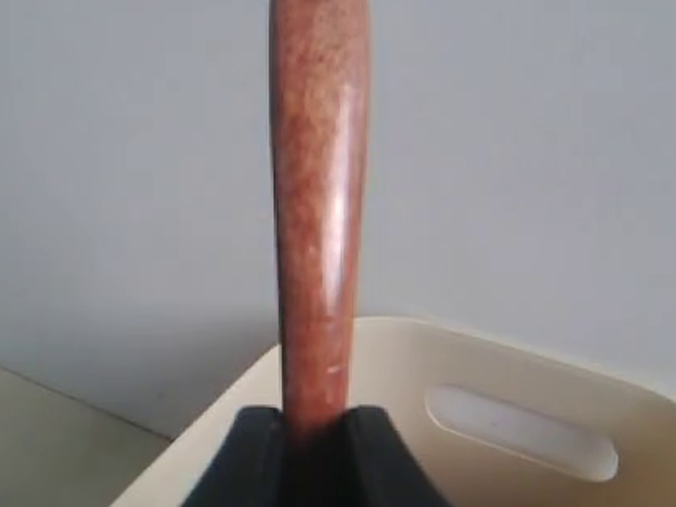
Which of the surface at (194, 155) and the dark wooden spoon near (321, 162) is at the greater distance from the camera?
[a] the dark wooden spoon near (321, 162)
[b] the surface at (194, 155)
Answer: [b]
What's the spatial distance between the dark wooden spoon near (321, 162) and the surface at (194, 155)?
[a] 22 inches
[b] 48 inches
[c] 10 inches
[d] 5 inches
Answer: [c]
How far does the surface at (510, 219) lie from the point of view of this shot?
[a] 11 inches
[b] 16 inches
Answer: [a]
Which is farther out, the surface at (539, 206) or the surface at (134, 277)?
[a] the surface at (134, 277)
[b] the surface at (539, 206)
Answer: [a]
How much deeper does the surface at (72, 333) sit in the image than the surface at (440, 344)?
[a] 6 inches
[b] 13 inches
Answer: [a]
Give me the range from the camera to the surface at (352, 26).
[a] 2 inches
[b] 1 inch
[c] 3 inches
[d] 6 inches
Answer: [c]
How far from the surface at (440, 344) is the surface at (72, 333)?
[a] 10 inches
[b] 4 inches
Answer: [a]
